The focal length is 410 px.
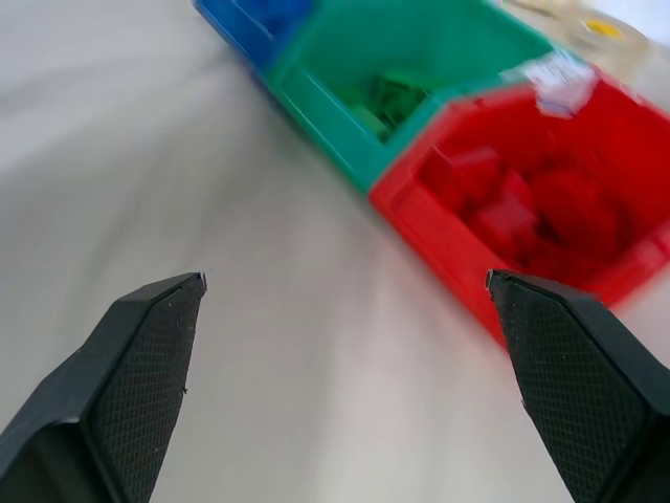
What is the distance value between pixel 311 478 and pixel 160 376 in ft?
0.390

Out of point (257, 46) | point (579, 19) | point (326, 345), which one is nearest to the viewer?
point (326, 345)

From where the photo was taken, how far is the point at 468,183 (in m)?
0.232

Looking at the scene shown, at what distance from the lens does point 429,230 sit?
216 millimetres

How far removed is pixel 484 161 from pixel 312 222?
106mm

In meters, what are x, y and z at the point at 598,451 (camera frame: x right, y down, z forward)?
(0.041, 0.031, 0.063)

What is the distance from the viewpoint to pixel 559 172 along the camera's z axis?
0.811 ft

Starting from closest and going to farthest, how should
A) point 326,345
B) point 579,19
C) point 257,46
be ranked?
point 326,345 < point 257,46 < point 579,19

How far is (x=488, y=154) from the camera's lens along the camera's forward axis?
0.242 m

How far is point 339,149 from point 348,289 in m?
0.083

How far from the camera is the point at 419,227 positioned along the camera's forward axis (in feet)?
0.718

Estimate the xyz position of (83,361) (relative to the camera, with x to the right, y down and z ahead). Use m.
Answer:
(-0.037, 0.017, 0.061)

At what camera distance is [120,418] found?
61 millimetres

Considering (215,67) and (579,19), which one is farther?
(579,19)

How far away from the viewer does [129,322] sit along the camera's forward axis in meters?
0.068

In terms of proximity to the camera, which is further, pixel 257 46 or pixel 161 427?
pixel 257 46

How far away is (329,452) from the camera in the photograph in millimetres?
177

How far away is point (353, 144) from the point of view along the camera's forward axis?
0.239 m

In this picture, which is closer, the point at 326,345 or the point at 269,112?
the point at 326,345

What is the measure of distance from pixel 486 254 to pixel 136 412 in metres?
0.178

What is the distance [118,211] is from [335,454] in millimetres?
169

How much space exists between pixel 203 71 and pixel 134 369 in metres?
0.303

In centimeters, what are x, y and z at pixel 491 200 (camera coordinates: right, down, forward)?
(8.8, -2.7, 22.5)
